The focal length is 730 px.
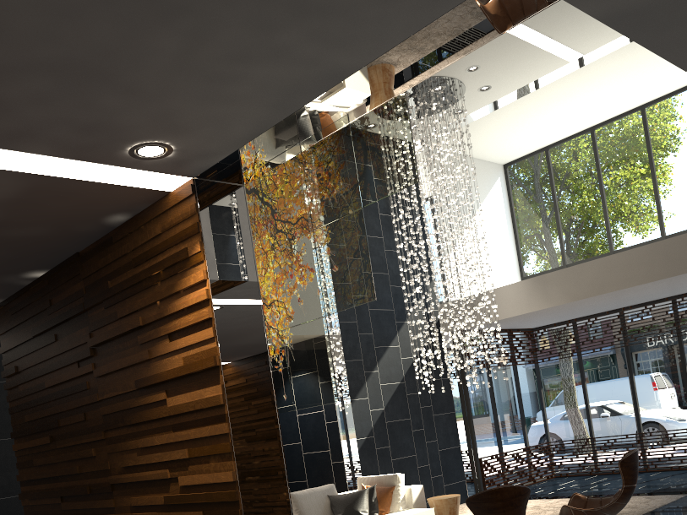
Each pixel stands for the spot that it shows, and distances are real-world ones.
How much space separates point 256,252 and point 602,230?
9143 millimetres

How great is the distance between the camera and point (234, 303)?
11.9ft

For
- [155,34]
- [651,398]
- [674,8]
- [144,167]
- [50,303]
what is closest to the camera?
[155,34]

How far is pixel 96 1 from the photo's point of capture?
227 cm

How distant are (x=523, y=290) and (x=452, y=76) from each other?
3.22 meters

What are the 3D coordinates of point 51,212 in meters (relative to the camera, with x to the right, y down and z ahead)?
(-1.49, -0.22, 3.82)

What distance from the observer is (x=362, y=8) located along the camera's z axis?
254 cm

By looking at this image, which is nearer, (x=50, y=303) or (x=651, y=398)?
(x=50, y=303)

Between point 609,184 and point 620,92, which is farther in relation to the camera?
point 609,184

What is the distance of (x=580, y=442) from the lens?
12.7 metres

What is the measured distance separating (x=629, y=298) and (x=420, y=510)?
5.50 metres

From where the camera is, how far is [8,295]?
5307 millimetres

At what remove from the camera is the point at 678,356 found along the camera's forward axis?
1177 cm

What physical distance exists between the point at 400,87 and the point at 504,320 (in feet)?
29.5

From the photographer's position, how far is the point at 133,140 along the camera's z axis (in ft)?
10.4

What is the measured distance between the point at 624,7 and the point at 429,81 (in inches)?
310

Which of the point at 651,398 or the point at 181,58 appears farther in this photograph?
the point at 651,398

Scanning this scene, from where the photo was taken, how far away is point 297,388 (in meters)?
4.92

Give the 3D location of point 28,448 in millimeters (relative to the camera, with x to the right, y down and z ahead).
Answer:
(-2314, 1378, 5129)

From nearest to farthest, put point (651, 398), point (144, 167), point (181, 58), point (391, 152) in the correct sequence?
point (181, 58), point (144, 167), point (391, 152), point (651, 398)

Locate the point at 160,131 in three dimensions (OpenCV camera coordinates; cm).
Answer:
(-75, -50, 314)

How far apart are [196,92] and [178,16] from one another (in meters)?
0.49

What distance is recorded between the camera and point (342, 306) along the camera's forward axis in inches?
183
